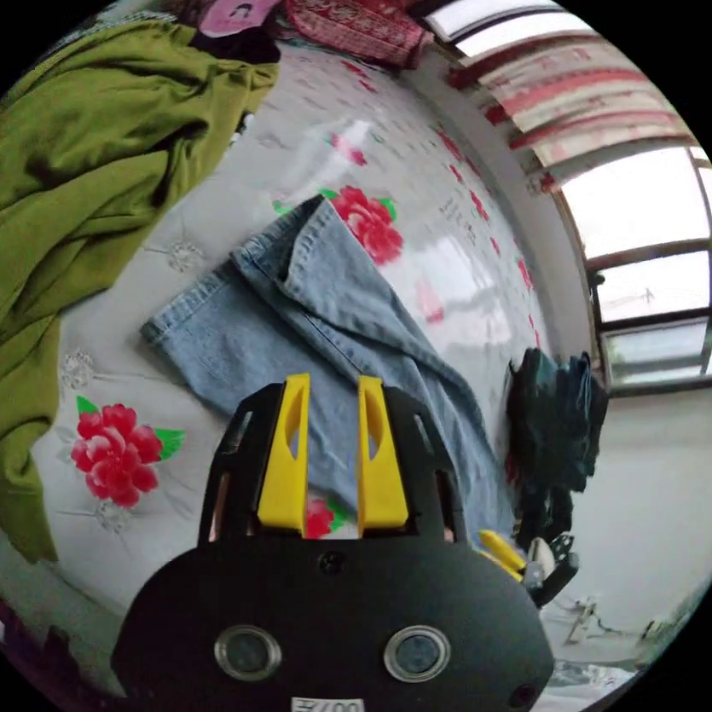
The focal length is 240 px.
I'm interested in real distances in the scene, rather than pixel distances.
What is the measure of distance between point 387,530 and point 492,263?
99.1 centimetres

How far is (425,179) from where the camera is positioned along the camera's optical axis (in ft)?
1.952

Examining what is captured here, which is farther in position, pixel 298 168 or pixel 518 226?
pixel 518 226

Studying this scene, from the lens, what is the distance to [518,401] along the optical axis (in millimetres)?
645

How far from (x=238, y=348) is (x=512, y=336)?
3.044 ft

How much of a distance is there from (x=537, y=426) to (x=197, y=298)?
869 millimetres

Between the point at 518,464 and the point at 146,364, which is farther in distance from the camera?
the point at 518,464

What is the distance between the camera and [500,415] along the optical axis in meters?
0.626

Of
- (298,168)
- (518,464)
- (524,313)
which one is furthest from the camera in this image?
(524,313)

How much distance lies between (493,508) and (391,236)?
2.377 feet

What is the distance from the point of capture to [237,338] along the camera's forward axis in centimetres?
21.5

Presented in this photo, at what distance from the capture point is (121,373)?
0.147 metres

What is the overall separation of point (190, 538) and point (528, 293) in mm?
1656

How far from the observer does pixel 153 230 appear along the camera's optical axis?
177 millimetres

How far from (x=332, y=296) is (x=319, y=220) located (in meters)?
0.101

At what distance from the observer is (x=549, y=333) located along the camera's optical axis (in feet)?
5.049

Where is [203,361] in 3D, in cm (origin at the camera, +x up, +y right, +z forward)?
(-0.3, -14.0, 19.4)

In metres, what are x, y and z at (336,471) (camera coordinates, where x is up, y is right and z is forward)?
(-0.133, -0.021, 0.257)

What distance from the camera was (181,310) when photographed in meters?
0.185

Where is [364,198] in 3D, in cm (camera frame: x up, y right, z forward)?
(28.9, 2.0, 39.1)

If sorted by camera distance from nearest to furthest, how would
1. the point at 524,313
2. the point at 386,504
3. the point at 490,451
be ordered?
the point at 386,504
the point at 490,451
the point at 524,313

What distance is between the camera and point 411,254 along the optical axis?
44.5 centimetres

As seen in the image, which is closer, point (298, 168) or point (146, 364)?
point (146, 364)
